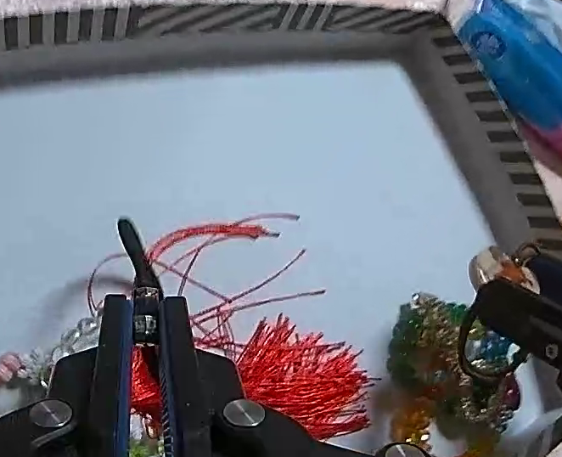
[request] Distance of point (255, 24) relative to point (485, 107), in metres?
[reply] 0.135 metres.
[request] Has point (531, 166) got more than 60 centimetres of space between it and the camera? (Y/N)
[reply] N.
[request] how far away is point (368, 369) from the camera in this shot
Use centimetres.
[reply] 21.0 centimetres.
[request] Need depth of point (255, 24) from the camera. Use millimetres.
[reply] 231 millimetres.
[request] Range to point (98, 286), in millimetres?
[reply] 178 millimetres.
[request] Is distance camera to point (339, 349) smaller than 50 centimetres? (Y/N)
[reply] Y.
